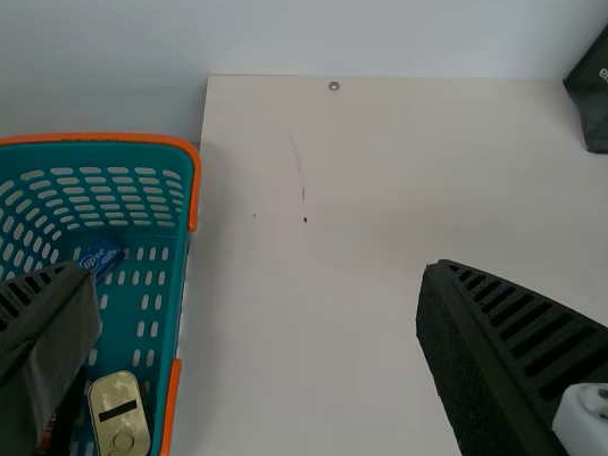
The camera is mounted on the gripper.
[INFO] the spot at pixel (280, 356) depth from viewpoint (inches): 17
[INFO] closer to camera (the spot at pixel (232, 415) vs the spot at pixel (392, 61)): spot at pixel (232, 415)
[INFO] nearer of the spot at pixel (369, 133) and the spot at pixel (368, 351): spot at pixel (368, 351)
[INFO] the spot at pixel (530, 339)/the spot at pixel (417, 195) farther from lens: spot at pixel (417, 195)
